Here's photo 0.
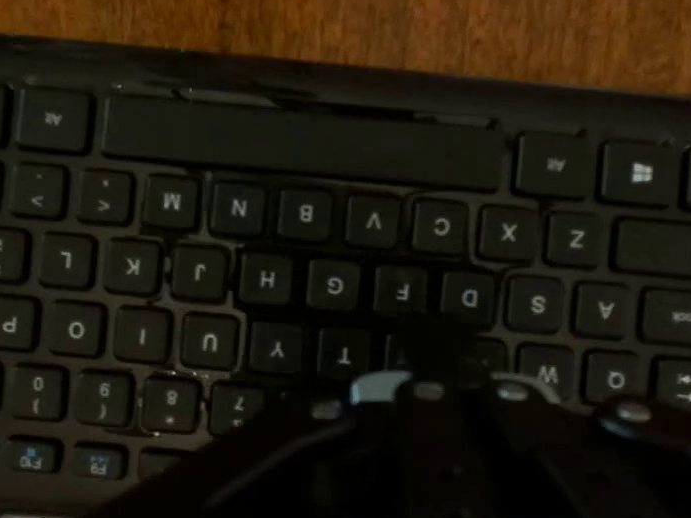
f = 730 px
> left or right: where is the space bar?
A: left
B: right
A
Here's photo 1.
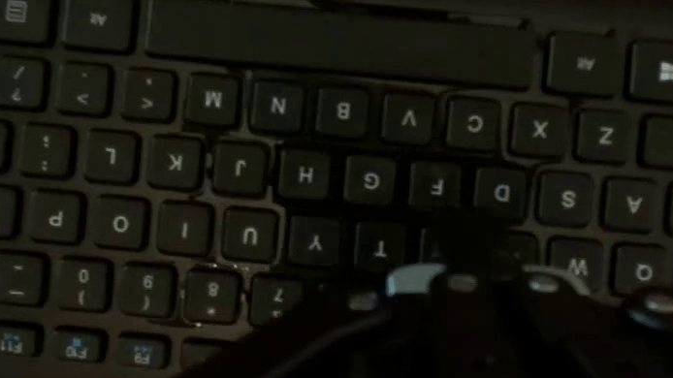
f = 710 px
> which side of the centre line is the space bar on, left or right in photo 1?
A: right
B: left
B
